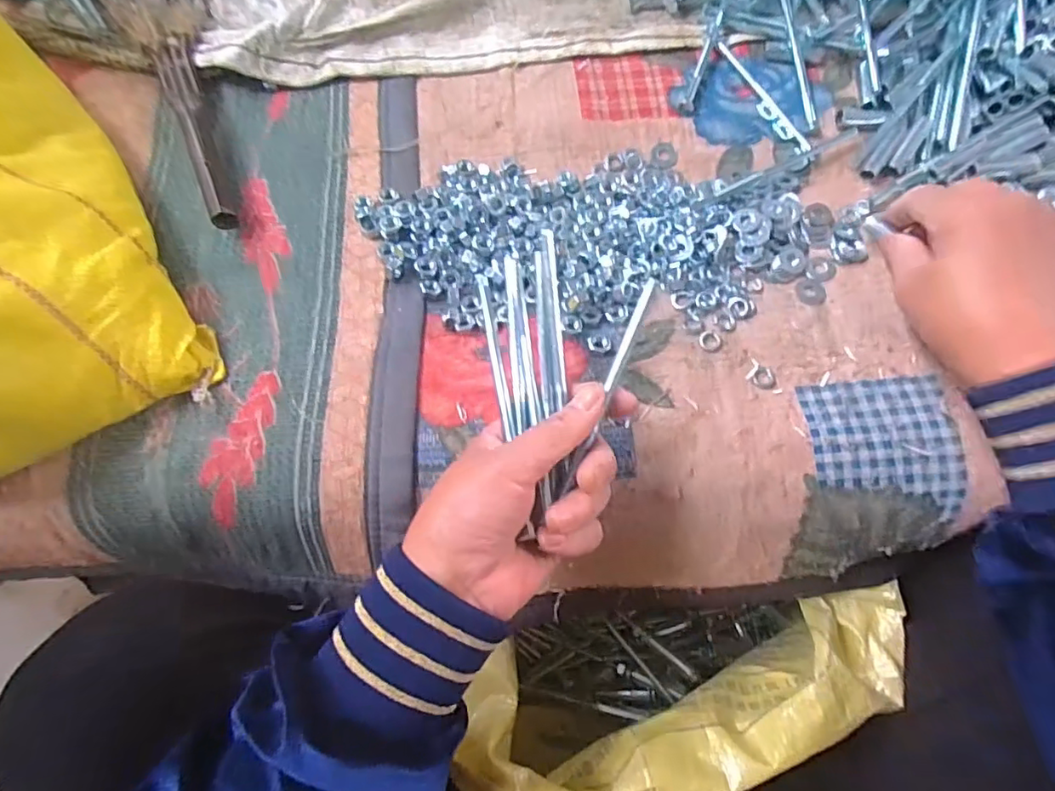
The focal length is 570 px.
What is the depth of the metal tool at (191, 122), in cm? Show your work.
Edge pixels: (166, 41), (231, 230)
True span parallel to the image plane ≈ 13.8 cm
Apparent span = √((231 - 166)² + (230 - 41)²) = 200 px
Depth = focal length · true span / apparent span = 570 · 13.8 / 200 = 39.3 cm
